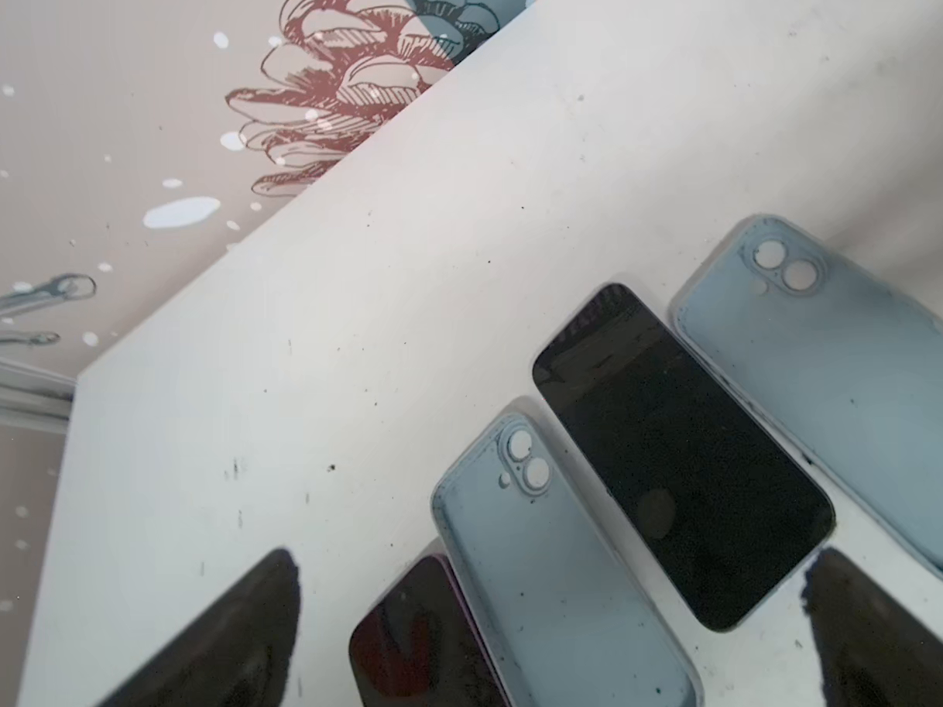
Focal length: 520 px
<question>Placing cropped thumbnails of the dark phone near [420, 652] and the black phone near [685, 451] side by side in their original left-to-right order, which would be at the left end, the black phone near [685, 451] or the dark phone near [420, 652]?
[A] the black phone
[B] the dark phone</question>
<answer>[B] the dark phone</answer>
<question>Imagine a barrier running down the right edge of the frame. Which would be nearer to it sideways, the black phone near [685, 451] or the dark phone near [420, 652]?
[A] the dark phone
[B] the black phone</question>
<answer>[B] the black phone</answer>
